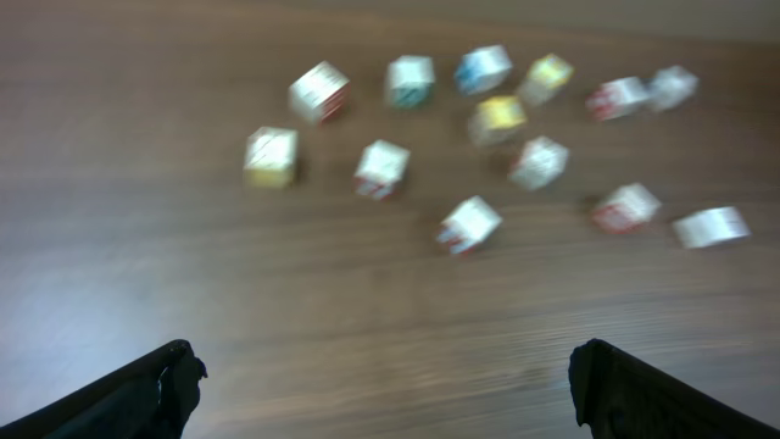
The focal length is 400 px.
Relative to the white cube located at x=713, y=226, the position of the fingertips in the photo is lower.
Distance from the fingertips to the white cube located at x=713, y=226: 41 cm.
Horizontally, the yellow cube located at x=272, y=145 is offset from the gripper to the left.
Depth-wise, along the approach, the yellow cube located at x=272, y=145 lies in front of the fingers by 23 cm.
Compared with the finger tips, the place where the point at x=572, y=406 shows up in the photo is lower.
